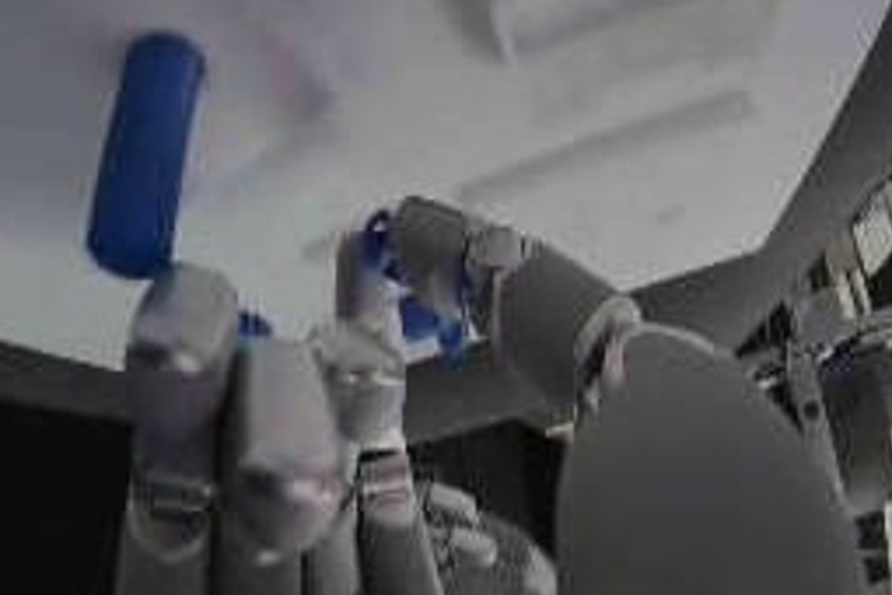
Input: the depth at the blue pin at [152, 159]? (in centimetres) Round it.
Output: 7
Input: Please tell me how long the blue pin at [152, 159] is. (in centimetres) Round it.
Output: 4
